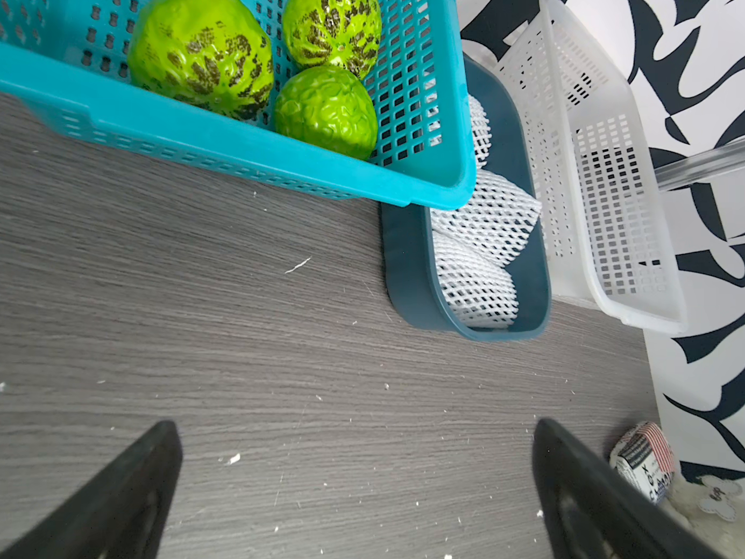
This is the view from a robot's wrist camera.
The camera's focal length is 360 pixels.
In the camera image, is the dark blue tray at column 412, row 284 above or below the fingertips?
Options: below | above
above
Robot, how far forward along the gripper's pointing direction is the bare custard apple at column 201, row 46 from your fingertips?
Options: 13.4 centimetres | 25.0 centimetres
13.4 centimetres
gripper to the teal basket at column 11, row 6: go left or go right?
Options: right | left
left
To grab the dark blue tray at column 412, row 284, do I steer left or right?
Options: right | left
right
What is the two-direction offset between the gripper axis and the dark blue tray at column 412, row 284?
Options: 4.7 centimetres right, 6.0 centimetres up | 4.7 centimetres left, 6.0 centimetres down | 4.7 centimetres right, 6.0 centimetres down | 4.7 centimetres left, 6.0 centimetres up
4.7 centimetres right, 6.0 centimetres down
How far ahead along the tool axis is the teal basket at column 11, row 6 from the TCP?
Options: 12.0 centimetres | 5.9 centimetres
12.0 centimetres
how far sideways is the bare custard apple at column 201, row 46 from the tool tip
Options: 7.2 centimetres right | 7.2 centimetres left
7.2 centimetres left
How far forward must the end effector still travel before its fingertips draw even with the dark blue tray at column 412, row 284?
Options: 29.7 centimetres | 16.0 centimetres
16.0 centimetres
